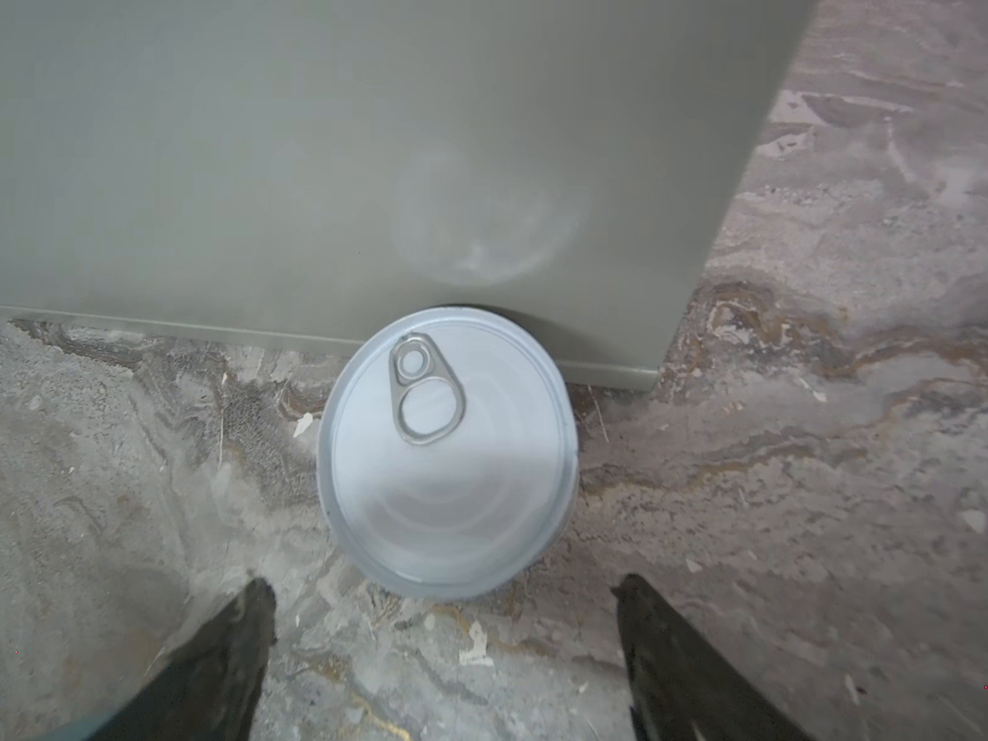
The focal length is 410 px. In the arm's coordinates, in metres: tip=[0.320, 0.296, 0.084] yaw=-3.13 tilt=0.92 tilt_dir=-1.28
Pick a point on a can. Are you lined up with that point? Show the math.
Can: at (447, 436)
Spot straight below the gripper: (451, 595)
Gap right in the image ≈ 0.000 m
Gap up in the image ≈ 0.037 m
Image right, in the arm's axes = (cos(yaw), sin(yaw)) = (cos(-3.13), sin(-3.13)) = (-1.000, -0.012)
Image up, in the arm's axes = (-sin(yaw), cos(yaw)) = (0.012, -1.000)
Move = gap right × image right + gap up × image up = 0.000 × (-1.000, -0.012) + 0.037 × (0.012, -1.000) = (0.000, -0.037) m
Target = tip + move = (0.320, 0.296) + (0.000, -0.037) = (0.320, 0.259) m
Length of the move = √(0.000² + (-0.037)²) = 0.037 m
Lined up (within 0.02 m)? 0.037 ≥ 0.02, so no
